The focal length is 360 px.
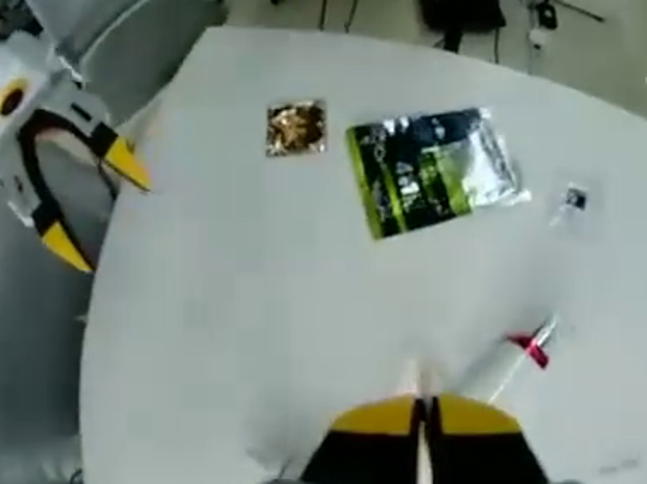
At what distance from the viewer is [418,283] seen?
30.4 centimetres

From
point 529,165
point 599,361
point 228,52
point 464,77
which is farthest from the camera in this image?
point 228,52

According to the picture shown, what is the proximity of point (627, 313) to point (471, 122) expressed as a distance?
265 millimetres

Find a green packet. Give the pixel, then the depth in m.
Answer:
(432, 170), 0.325 m

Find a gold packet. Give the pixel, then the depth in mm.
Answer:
(296, 127), 359 mm

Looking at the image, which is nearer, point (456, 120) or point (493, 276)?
point (493, 276)

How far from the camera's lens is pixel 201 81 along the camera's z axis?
398mm

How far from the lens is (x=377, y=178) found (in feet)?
1.084

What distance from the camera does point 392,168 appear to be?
331 millimetres

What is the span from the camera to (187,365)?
0.315 meters

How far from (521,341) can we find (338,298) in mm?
161

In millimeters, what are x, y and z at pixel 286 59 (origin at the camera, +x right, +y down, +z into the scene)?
(-55, -214, 389)

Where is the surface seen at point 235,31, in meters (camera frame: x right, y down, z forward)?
(-0.137, -0.275, 0.416)

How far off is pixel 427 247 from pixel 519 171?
0.127 m

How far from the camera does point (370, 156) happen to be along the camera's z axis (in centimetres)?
33.7

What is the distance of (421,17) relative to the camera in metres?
1.298

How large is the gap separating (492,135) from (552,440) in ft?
1.036

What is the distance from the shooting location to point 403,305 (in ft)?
0.987

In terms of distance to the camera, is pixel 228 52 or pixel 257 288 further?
pixel 228 52
